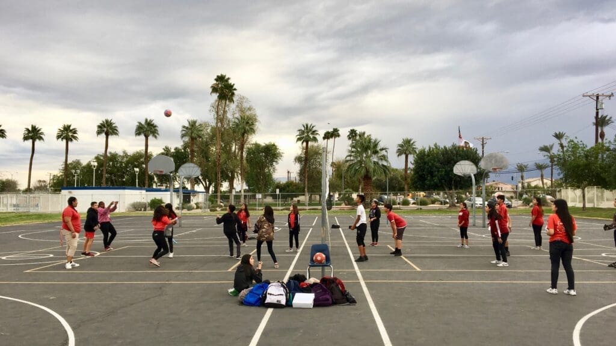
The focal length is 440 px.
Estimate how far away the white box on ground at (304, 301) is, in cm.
792.2
